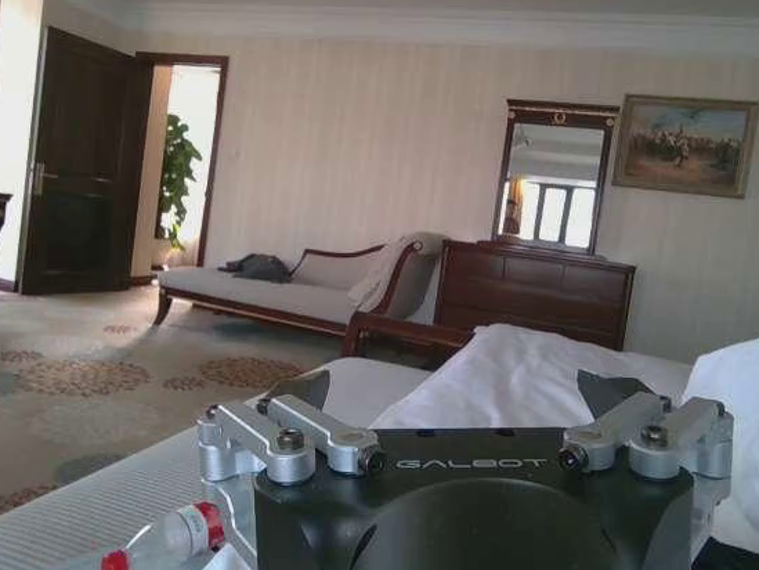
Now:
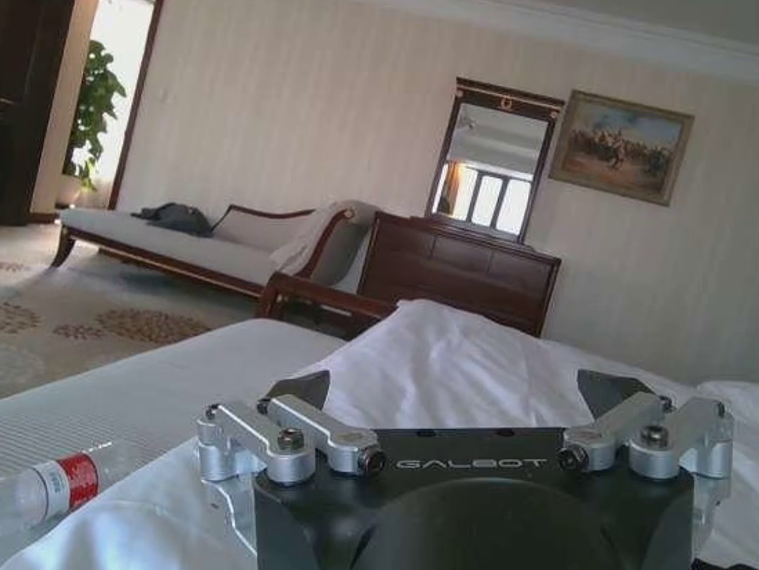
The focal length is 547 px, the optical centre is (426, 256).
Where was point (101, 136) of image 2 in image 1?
[184, 199]
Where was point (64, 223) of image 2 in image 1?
[161, 283]
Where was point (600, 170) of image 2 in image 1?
[665, 171]
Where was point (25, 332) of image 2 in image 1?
[140, 388]
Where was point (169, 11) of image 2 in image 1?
[233, 78]
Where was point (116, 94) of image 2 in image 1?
[193, 159]
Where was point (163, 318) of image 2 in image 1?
[256, 364]
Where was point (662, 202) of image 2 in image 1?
[737, 195]
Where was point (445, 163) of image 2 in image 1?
[506, 182]
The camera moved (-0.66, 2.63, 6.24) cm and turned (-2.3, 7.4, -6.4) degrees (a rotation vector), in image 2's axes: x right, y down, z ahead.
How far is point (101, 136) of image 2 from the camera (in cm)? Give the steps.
In image 1: (184, 199)
Lens distortion: small
Without the rotation = (184, 199) rotated by (2.3, -7.4, 6.4) degrees = (102, 139)
Parallax in y = 139 − 136 = 3 px, too small to triangulate
Depth ≈ 482.2 cm
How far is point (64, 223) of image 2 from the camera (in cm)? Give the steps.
In image 1: (161, 283)
Lens distortion: small
Without the rotation = (161, 283) rotated by (2.3, -7.4, 6.4) degrees = (67, 226)
Parallax in x = 67 − 64 = 3 px, too small to triangulate
Depth ≈ 333.6 cm
